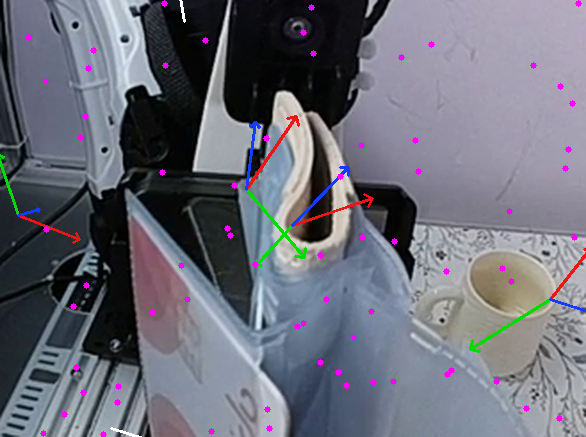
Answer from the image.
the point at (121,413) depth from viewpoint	509 mm
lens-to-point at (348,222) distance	93 mm
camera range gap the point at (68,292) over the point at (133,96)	298 mm
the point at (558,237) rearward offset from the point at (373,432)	630 mm
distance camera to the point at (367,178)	783 mm
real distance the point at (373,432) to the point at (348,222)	35 mm
